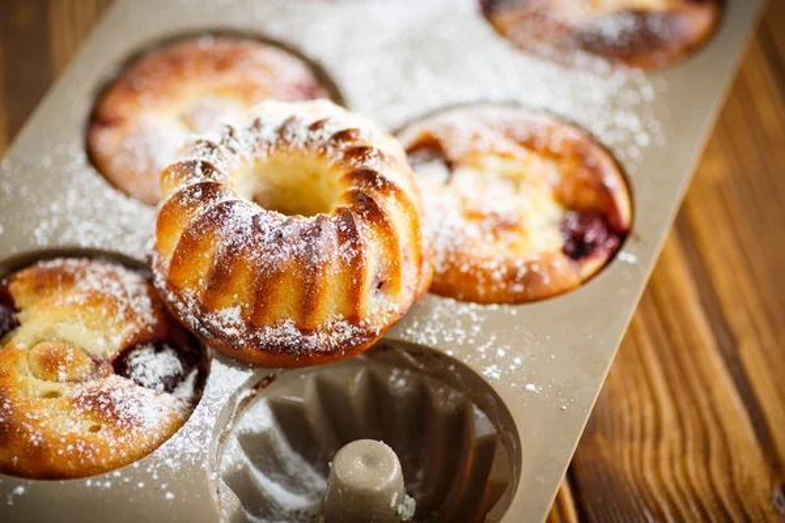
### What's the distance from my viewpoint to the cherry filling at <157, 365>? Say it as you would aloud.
Seventeen inches.

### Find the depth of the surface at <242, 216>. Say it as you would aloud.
Sixteen inches.

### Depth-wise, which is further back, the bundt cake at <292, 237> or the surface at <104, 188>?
The surface at <104, 188>.

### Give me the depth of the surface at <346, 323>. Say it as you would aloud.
Seventeen inches.

